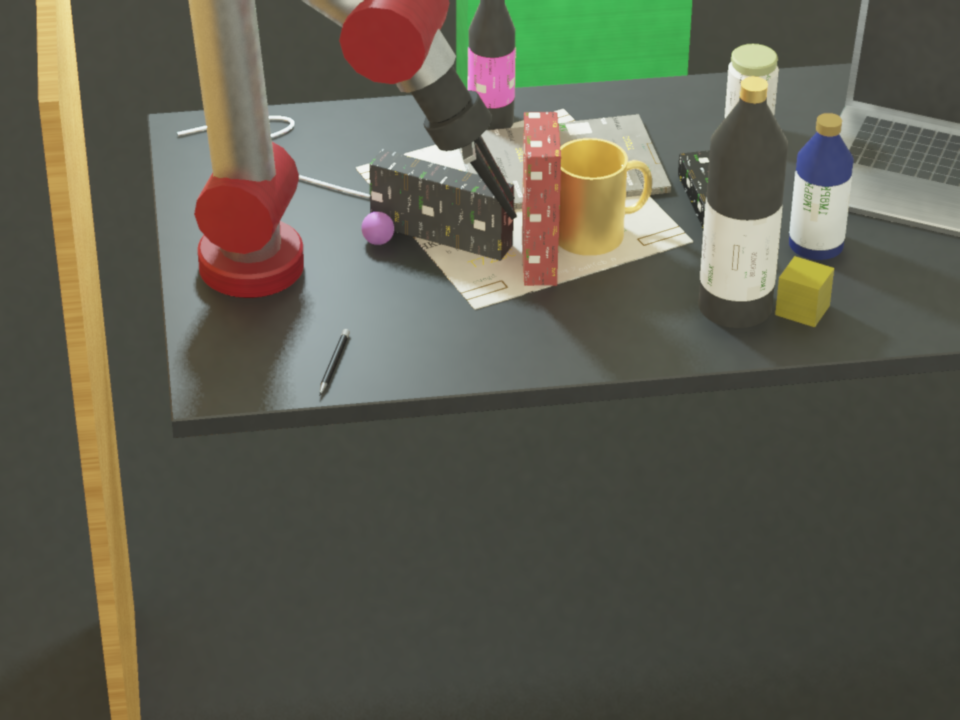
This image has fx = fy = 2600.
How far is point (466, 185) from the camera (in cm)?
312.0
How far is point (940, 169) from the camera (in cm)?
329.5
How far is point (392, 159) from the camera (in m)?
3.162
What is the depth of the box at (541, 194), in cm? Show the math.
Physical size ≈ 20.8 cm
Endpoints: (539, 285), (543, 112)
Size in the image = √((543 − 539)² + (285 − 112)²) = 173 px
Depth = focal length × physical size / size in the image = 2600 × 20.8 / 173 = 312.6 cm
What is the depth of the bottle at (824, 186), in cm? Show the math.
Physical size ≈ 6.4 cm
Endpoints: (795, 183), (849, 189)
Size in the image = √((849 − 795)² + (189 − 183)²) = 54 px
Depth = focal length × physical size / size in the image = 2600 × 6.4 / 54 = 308.1 cm
